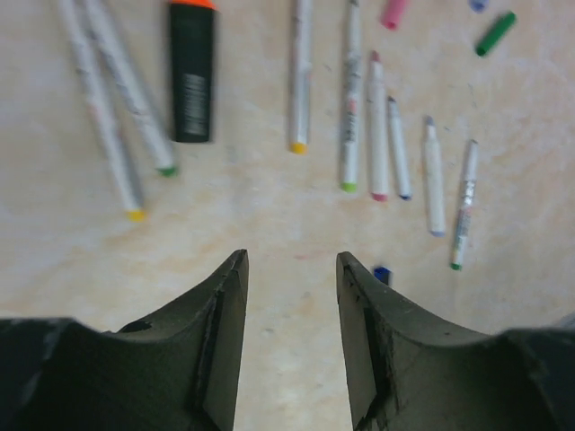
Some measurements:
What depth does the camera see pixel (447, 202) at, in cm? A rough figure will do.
33 centimeters.
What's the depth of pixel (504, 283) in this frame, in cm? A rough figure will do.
42 centimeters.
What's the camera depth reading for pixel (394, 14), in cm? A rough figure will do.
25 centimeters.
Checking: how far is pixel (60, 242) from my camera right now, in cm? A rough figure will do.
20 centimeters.
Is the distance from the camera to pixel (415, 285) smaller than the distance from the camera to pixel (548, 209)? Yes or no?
Yes.
